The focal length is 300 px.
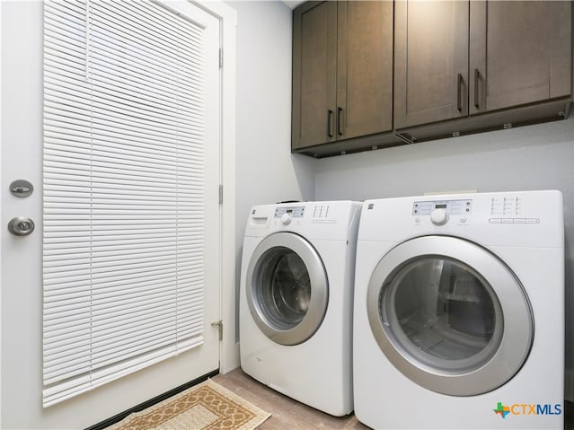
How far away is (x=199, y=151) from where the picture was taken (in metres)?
1.60

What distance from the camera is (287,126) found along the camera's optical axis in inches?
82.6

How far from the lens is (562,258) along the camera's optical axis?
0.92m

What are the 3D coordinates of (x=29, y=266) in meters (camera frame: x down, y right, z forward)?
(0.18, -0.92, 1.09)

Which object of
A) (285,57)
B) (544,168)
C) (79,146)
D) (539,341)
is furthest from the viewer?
(285,57)

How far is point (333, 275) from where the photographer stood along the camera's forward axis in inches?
51.7

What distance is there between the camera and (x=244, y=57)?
1.82 meters

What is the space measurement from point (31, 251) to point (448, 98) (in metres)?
1.85

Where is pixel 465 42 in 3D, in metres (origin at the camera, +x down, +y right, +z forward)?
(-0.79, 0.82, 1.40)

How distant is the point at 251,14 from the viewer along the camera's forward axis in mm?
1849

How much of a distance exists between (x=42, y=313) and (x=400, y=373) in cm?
134

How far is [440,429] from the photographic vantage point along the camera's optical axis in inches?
41.6

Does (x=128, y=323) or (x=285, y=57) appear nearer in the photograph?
(x=128, y=323)

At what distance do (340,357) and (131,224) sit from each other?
1.07m

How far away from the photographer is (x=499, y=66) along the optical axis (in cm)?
132

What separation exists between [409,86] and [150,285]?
5.26 feet

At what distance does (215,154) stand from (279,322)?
952 mm

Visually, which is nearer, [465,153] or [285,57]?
[465,153]

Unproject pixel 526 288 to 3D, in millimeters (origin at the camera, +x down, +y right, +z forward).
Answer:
(229, 745, 946)

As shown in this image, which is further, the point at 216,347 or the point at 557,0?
the point at 216,347

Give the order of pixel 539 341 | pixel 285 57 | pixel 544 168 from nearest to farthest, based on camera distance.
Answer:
pixel 539 341 < pixel 544 168 < pixel 285 57

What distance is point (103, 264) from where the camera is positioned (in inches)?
49.4

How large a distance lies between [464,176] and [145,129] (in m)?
1.69
